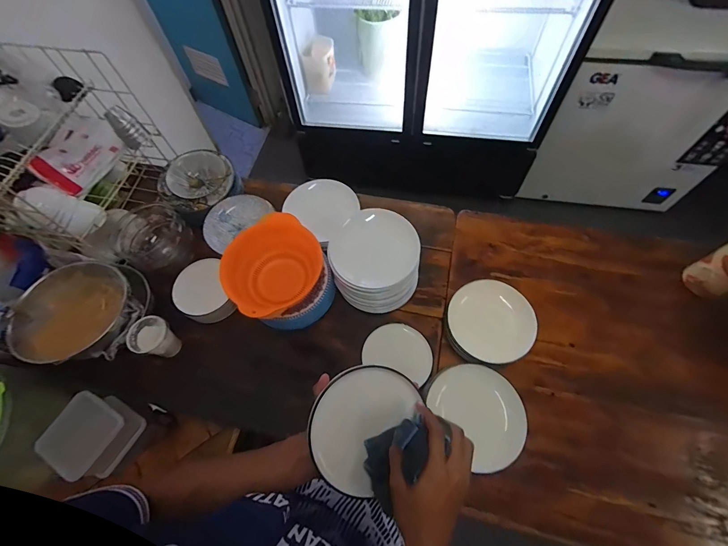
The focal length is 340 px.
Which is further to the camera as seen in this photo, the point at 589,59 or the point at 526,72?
the point at 526,72

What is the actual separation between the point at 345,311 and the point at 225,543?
1.818ft

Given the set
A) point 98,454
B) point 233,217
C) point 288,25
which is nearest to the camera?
point 98,454

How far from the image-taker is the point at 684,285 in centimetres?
81.9

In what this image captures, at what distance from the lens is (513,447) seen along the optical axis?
63.0 cm

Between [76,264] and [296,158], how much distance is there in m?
1.33

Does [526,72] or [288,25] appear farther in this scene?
[526,72]

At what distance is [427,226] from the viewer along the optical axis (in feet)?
3.30

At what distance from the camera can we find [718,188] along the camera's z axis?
6.021 ft

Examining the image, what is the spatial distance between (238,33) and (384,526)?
236.2cm

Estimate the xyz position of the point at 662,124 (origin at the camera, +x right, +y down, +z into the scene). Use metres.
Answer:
(1.204, -0.598, 1.362)

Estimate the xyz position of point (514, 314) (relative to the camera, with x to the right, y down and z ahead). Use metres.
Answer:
(0.344, 0.095, 0.775)

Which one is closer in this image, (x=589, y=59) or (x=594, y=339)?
(x=594, y=339)

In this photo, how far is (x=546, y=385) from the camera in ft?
2.62

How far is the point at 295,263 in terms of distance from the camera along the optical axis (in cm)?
83.7

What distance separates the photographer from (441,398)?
26.43 inches

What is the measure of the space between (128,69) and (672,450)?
203.1 cm

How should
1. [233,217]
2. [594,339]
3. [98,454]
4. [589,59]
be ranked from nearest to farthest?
[98,454]
[594,339]
[233,217]
[589,59]

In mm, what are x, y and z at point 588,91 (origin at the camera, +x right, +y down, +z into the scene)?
(880, -708, 1322)

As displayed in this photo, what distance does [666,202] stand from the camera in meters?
1.67

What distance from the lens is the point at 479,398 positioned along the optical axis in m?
0.67

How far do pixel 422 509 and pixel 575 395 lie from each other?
1.838ft

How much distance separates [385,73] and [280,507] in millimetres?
1633
